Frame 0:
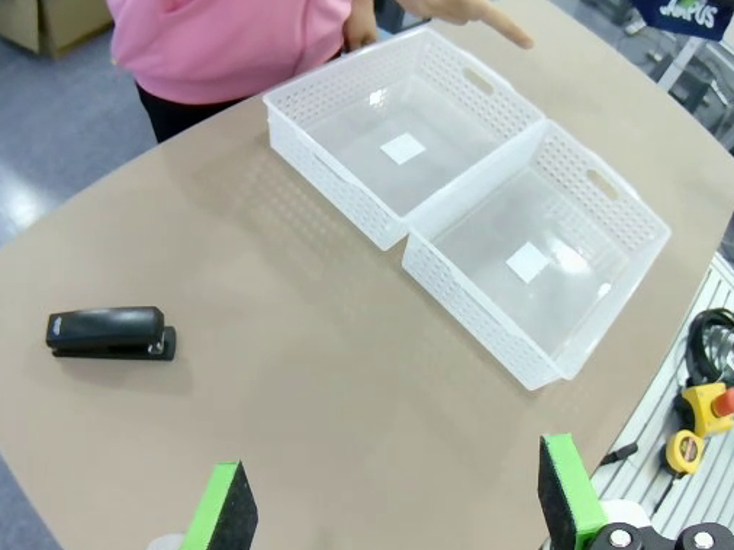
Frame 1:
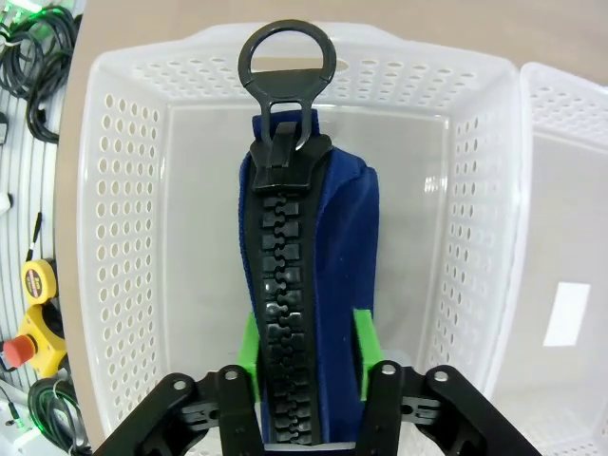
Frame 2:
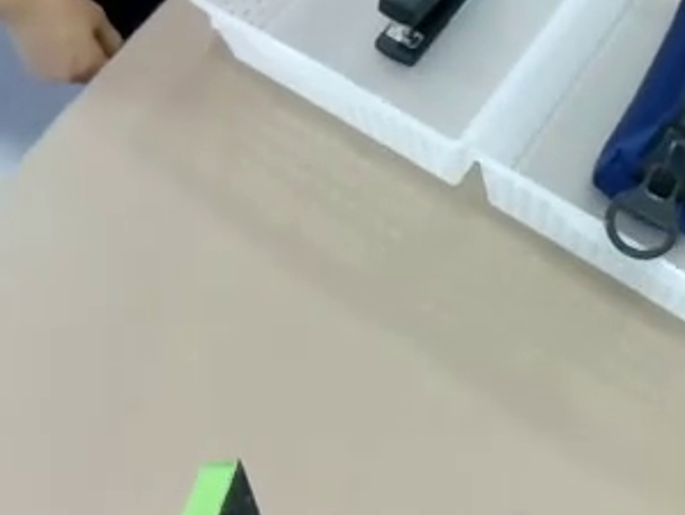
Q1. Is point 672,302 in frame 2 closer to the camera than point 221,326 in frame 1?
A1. No.

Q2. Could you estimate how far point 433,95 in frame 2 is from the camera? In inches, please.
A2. 21.9 inches.

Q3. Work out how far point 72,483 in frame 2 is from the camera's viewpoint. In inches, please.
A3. 19.3 inches.

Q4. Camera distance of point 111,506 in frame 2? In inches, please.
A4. 19.0 inches.

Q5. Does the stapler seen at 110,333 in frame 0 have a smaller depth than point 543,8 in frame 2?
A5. Yes.

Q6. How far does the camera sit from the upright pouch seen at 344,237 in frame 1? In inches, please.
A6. 5.8 inches.

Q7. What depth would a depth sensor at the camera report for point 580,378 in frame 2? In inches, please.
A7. 18.7 inches.

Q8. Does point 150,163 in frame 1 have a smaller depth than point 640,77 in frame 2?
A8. Yes.

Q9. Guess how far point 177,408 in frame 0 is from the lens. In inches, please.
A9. 17.2 inches.

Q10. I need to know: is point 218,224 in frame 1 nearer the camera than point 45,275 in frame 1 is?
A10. Yes.

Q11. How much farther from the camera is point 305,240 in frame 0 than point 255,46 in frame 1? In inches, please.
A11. 16.7 inches.

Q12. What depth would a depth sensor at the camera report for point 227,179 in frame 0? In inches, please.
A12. 22.5 inches.

